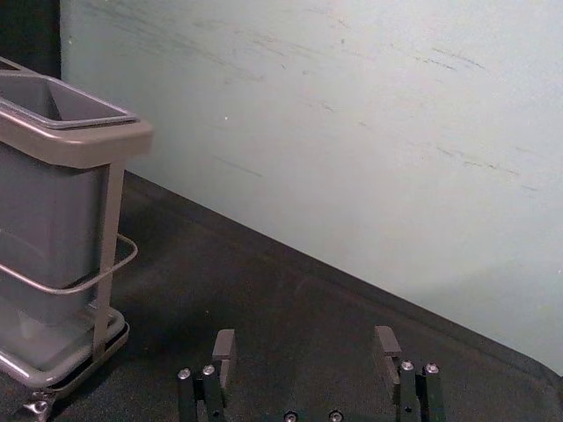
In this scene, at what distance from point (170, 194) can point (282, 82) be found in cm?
35.8

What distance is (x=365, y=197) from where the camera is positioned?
693 mm

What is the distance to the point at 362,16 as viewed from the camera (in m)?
0.577

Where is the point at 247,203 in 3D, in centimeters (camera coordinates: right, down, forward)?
(-7.5, -1.9, 78.2)

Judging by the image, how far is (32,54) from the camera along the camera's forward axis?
75.4cm

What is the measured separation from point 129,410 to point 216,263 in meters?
0.157

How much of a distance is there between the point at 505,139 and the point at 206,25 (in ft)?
1.884

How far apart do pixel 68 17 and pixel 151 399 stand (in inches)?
33.19

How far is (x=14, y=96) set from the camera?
0.578ft

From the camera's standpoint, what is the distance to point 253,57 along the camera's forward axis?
2.152 feet

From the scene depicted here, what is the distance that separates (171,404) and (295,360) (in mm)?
101

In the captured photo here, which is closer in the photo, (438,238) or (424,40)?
(424,40)

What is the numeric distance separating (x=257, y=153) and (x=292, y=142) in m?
0.081

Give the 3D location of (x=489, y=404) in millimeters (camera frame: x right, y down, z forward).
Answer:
(182, 169, 300)

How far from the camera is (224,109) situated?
2.340 ft

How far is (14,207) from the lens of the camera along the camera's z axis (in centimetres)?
16.9

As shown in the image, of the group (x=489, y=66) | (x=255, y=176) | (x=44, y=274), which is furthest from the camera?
(x=255, y=176)

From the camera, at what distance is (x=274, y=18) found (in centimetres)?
61.9

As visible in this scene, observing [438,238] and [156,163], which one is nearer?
[438,238]

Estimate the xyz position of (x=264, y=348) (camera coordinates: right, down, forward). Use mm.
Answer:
(-14, 113, 284)

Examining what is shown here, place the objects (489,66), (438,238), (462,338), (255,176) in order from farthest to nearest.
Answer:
(255,176) > (438,238) > (489,66) > (462,338)

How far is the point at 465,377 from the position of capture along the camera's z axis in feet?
1.037

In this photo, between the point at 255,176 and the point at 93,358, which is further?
the point at 255,176
